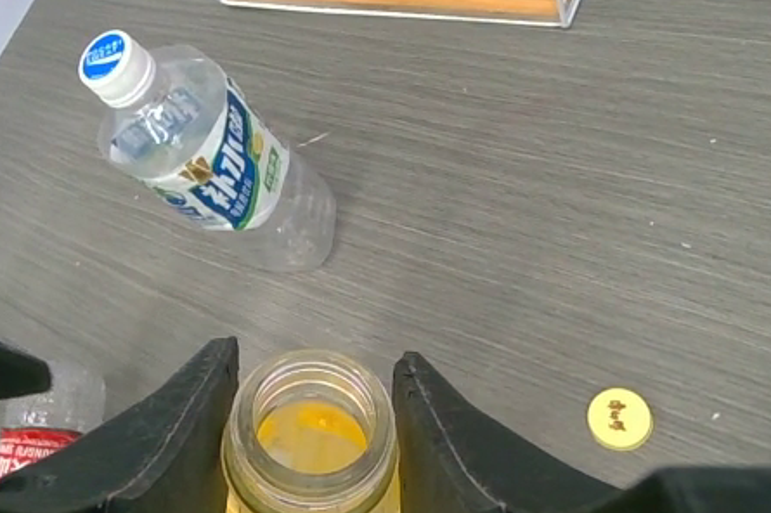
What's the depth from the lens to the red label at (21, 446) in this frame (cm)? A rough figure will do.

~43cm

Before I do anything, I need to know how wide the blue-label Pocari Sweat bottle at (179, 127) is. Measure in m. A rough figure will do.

~0.07m

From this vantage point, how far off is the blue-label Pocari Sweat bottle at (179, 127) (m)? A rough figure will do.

~0.32m

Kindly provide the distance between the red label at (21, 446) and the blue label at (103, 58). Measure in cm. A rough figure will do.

~26cm

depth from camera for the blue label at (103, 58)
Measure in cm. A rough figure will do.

~30cm

